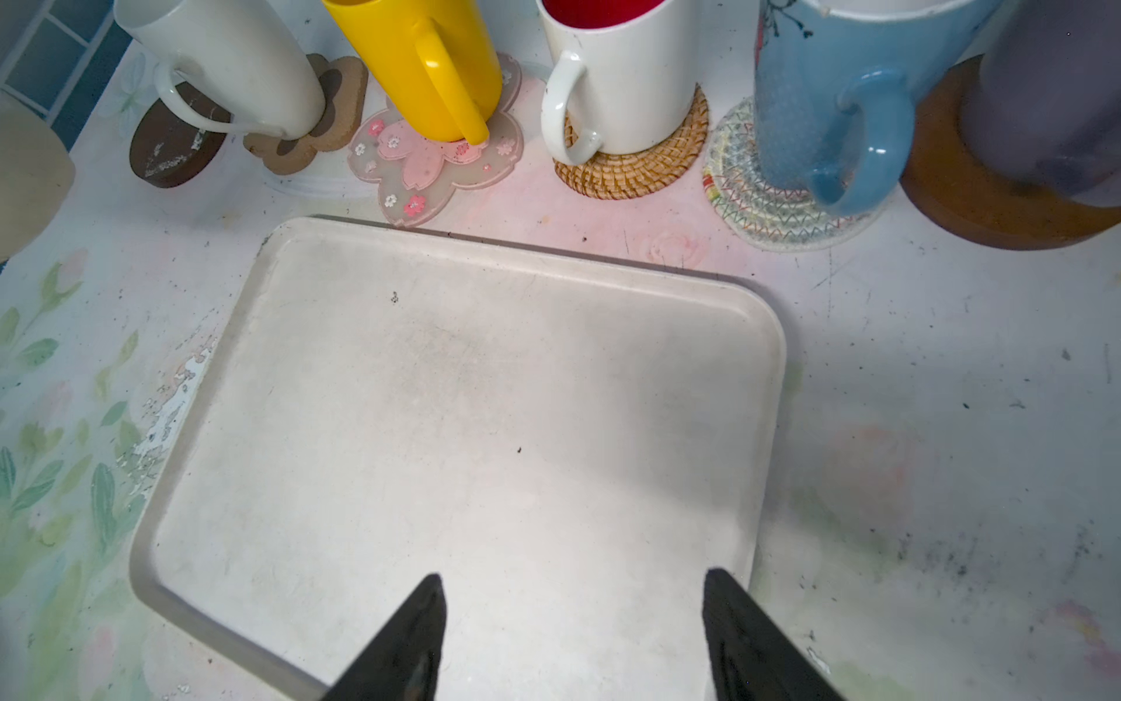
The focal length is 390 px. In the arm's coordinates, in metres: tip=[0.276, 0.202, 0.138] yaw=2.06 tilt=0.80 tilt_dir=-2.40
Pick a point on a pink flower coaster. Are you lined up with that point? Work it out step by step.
Pink flower coaster: at (418, 176)
Spot straight below the gripper: (625, 539)
Error right in the picture ≈ -0.152 m
Error up in the picture ≈ 0.243 m
Picture right, in the arm's axes = (cos(yaw), sin(yaw)) = (cos(2.06), sin(2.06)) = (-0.470, 0.883)
Picture up, in the arm's axes = (-sin(yaw), cos(yaw)) = (-0.883, -0.470)
Move = error right * picture right + error up * picture up = -0.152 * (-0.470, 0.883) + 0.243 * (-0.883, -0.470) = (-0.143, -0.248) m
Target = tip + move = (0.276, 0.202) + (-0.143, -0.248) = (0.133, -0.046) m
Length of the move = sqrt((-0.143)^2 + (-0.248)^2) = 0.286 m
Lined up (within 0.02 m)? 0.286 >= 0.02, so no
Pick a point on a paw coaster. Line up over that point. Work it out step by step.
Paw coaster: at (290, 149)
Spot straight below the gripper: (625, 539)
Error right in the picture ≈ -0.283 m
Error up in the picture ≈ 0.291 m
Picture right, in the arm's axes = (cos(yaw), sin(yaw)) = (cos(2.06), sin(2.06)) = (-0.470, 0.883)
Picture up, in the arm's axes = (-sin(yaw), cos(yaw)) = (-0.883, -0.470)
Move = error right * picture right + error up * picture up = -0.283 * (-0.470, 0.883) + 0.291 * (-0.883, -0.470) = (-0.124, -0.387) m
Target = tip + move = (0.276, 0.202) + (-0.124, -0.387) = (0.152, -0.185) m
Length of the move = sqrt((-0.124)^2 + (-0.387)^2) = 0.406 m
Already lined up (within 0.02 m)? 0.406 >= 0.02, so no
